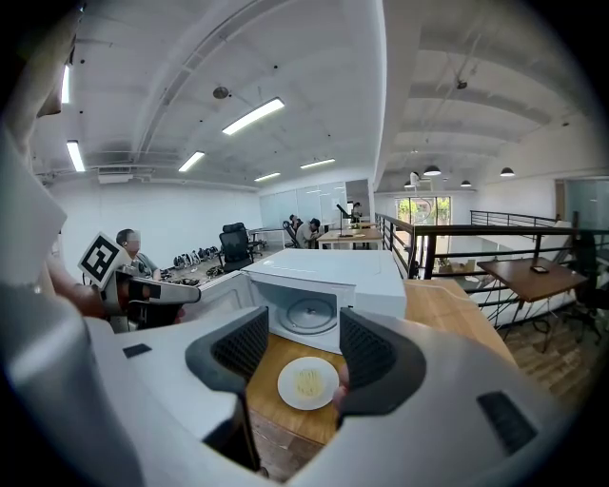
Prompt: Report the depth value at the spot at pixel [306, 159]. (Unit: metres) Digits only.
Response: 4.99

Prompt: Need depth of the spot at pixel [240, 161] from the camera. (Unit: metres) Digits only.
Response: 4.60

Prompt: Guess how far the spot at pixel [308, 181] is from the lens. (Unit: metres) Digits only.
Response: 5.56

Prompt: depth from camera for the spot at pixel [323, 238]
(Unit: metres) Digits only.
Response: 2.31

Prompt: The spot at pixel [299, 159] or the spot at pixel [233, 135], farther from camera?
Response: spot at pixel [299, 159]

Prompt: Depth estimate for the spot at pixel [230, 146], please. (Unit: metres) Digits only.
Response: 3.54

